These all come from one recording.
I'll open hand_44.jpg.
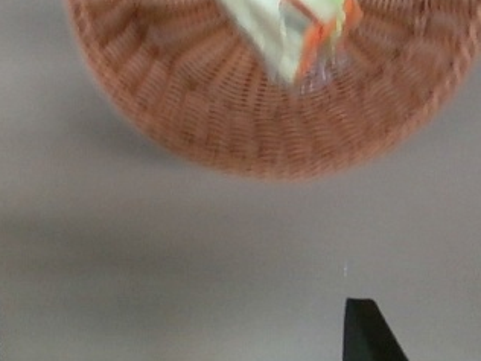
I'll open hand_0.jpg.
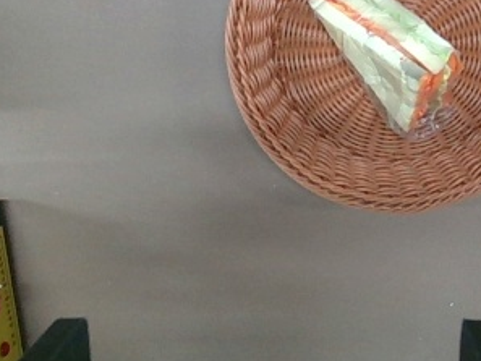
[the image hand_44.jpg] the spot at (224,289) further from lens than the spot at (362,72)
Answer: yes
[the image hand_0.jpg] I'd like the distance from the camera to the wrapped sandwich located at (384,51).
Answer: ~46.0 centimeters
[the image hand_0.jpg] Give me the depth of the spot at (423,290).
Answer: ~62.7 centimeters
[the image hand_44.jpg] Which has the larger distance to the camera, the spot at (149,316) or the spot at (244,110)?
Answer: the spot at (149,316)
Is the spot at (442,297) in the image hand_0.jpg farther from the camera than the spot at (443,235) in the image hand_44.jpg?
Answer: yes
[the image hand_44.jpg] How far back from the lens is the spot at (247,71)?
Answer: ~44.6 centimeters
